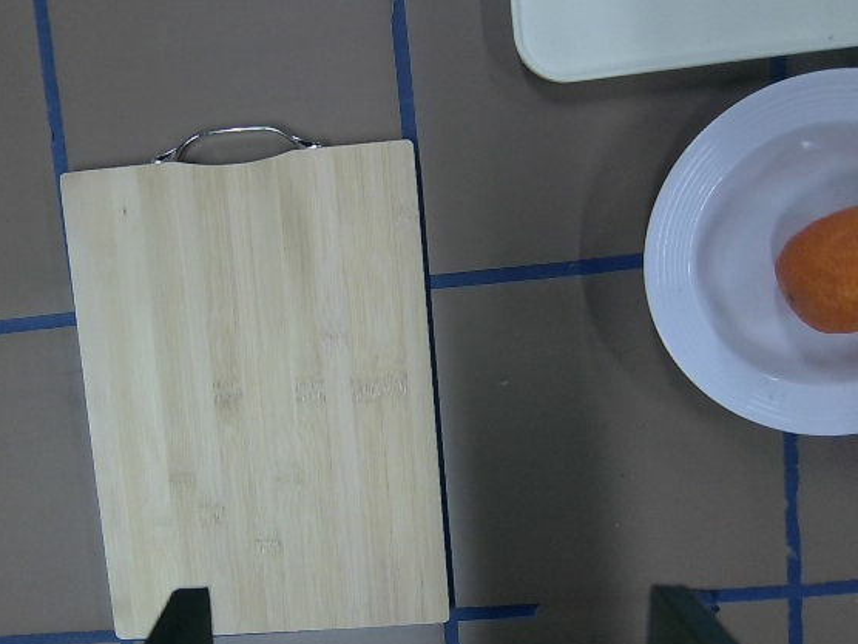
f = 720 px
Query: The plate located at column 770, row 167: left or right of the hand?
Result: From what I can see, right.
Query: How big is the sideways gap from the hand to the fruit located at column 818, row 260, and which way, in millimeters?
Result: About 256 millimeters to the right.
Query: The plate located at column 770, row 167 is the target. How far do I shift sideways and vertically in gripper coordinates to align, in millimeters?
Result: Go 239 millimeters to the right and 138 millimeters up.
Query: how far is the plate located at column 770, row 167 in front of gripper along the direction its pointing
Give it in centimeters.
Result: 31 centimeters forward.
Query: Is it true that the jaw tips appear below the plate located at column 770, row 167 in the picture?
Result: Yes.
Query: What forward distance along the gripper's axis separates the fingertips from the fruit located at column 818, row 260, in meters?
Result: It's 0.28 meters.
